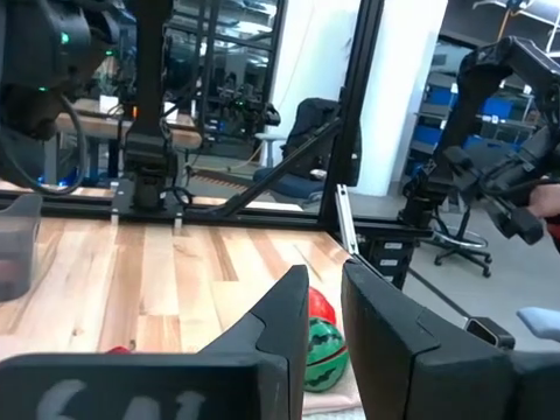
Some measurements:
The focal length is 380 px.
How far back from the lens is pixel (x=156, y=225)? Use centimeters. It's about 68.2 cm away.
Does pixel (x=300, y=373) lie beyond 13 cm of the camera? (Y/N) N
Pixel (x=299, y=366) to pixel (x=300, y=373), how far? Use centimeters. approx 0.5 cm
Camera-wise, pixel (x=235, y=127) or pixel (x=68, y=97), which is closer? It looks like pixel (x=68, y=97) is nearer.
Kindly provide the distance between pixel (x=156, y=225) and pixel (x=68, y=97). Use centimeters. Straight line: 36.5 cm.
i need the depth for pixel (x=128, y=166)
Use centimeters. I'd estimate 64.6 cm.
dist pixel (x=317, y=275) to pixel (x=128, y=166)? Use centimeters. Roughly 36.8 cm in a straight line.
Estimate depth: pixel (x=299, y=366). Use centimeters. The camera is 7.1 cm from pixel (x=299, y=366).
